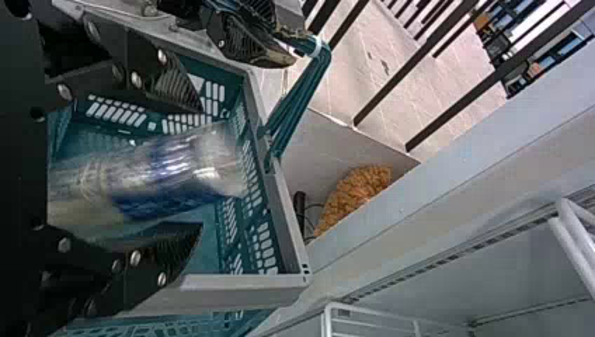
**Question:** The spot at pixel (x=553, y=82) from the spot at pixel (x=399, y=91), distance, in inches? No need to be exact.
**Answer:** 60

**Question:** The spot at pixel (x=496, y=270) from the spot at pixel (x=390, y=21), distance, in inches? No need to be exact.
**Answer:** 99

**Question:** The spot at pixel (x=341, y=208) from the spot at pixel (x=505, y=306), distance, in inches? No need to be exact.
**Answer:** 28

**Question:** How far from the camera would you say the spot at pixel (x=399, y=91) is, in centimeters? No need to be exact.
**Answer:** 163

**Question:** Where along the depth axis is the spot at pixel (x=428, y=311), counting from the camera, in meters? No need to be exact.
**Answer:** 0.44

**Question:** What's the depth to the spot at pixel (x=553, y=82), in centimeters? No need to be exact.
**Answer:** 19

